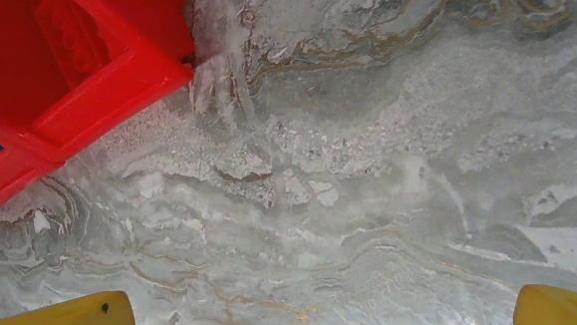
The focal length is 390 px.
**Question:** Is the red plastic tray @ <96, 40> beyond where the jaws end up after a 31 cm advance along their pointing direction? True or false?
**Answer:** False

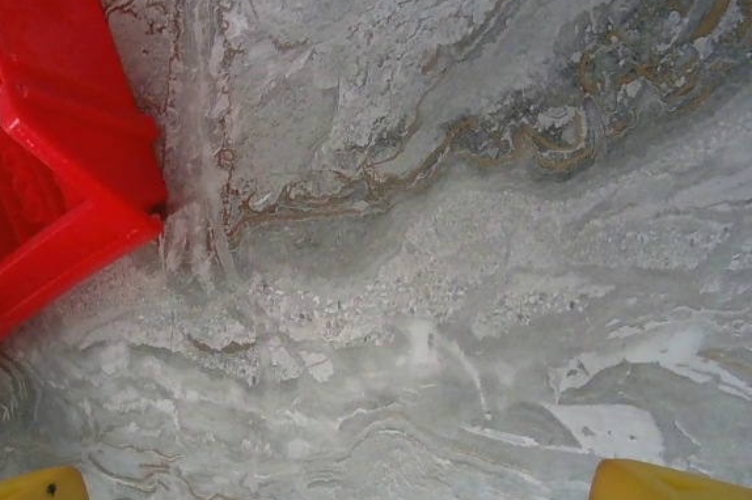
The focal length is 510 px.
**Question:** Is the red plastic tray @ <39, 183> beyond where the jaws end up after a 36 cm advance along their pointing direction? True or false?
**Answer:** False

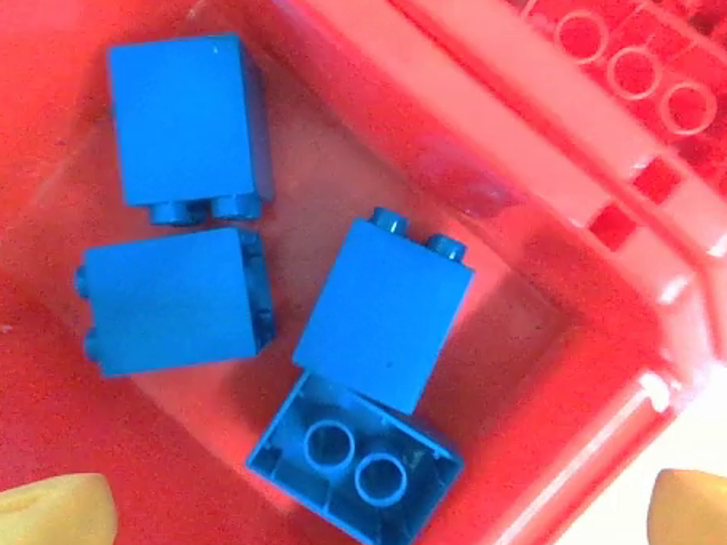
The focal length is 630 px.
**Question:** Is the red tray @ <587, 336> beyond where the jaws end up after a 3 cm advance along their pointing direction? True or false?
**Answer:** True

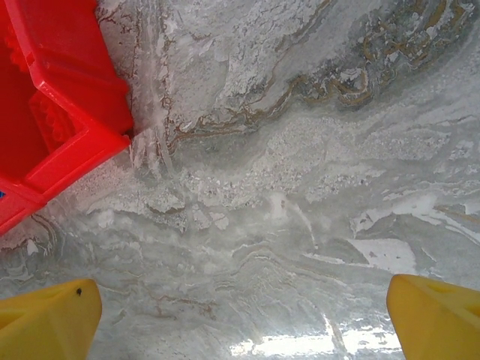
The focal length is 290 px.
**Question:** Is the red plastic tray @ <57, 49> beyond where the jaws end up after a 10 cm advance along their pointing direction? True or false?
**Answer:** True

